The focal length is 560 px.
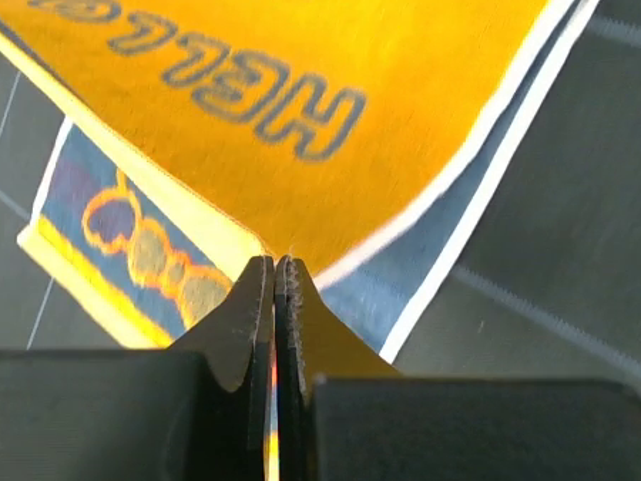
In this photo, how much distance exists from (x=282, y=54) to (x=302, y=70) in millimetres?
14

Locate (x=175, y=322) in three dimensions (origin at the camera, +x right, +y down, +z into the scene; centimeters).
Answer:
(-8.0, 4.5, 30.5)

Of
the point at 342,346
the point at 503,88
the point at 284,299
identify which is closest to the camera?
the point at 342,346

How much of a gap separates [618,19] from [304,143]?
128mm

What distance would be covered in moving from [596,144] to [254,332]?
170 millimetres

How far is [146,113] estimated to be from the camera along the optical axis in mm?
226

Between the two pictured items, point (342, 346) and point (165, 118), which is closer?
point (342, 346)

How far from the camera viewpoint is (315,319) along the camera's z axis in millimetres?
103

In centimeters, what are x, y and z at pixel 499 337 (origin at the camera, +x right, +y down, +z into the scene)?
(7.1, 3.8, 22.9)

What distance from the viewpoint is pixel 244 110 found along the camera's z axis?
0.24m

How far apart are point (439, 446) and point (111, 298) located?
0.33 metres

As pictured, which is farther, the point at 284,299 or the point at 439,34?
the point at 439,34

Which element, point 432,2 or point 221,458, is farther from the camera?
point 432,2

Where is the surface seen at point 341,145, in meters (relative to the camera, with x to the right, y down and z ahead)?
(0.009, -0.041, 0.238)

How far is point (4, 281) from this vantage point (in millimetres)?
382

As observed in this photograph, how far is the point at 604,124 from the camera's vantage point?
21.0 centimetres

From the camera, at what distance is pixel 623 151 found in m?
0.21

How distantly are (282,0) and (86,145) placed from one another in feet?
0.53

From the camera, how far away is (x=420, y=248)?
0.795 feet

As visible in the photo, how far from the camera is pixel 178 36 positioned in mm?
260

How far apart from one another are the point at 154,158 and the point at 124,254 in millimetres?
127

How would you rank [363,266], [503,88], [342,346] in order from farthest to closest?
1. [363,266]
2. [503,88]
3. [342,346]

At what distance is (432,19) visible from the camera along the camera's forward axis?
0.23 meters
